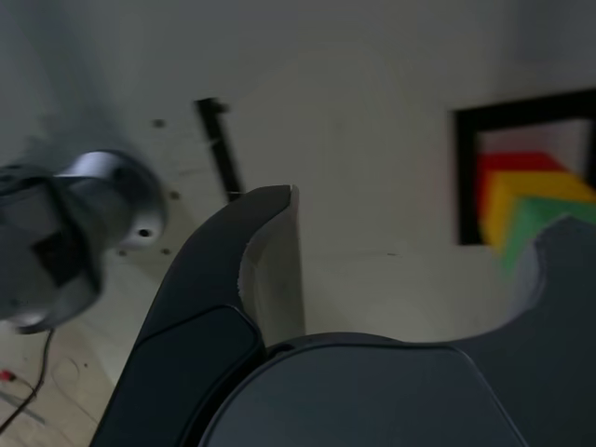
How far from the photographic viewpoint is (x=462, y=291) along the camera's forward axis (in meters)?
0.31

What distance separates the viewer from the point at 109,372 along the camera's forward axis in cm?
52.1

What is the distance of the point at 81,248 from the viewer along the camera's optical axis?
283 mm

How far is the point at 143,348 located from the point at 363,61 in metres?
0.24

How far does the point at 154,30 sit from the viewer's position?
279 mm

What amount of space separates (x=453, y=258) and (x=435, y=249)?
0.02m

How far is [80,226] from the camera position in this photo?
284 mm

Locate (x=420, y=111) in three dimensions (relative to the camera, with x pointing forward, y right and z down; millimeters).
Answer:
(253, 87, -79)

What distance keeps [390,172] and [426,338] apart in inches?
6.59

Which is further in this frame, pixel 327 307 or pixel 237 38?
pixel 327 307

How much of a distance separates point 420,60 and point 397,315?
0.22 metres

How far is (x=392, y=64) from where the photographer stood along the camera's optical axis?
0.24 meters

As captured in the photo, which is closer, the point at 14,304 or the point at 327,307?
the point at 14,304

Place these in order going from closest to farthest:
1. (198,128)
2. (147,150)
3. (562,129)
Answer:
1. (562,129)
2. (198,128)
3. (147,150)

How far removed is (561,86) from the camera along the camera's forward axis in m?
0.23

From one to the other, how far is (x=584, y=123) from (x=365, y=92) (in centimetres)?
14.1

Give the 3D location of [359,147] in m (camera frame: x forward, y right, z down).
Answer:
(0.276, 0.049, -0.058)

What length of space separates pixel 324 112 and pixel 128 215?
0.20 m

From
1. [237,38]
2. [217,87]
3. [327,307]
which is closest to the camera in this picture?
[237,38]

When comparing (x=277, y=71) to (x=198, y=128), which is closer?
(x=277, y=71)

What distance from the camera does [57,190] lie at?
0.882 ft

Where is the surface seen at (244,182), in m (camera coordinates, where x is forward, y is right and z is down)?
(0.318, -0.044, -0.036)

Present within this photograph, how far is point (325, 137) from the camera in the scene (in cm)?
28.0
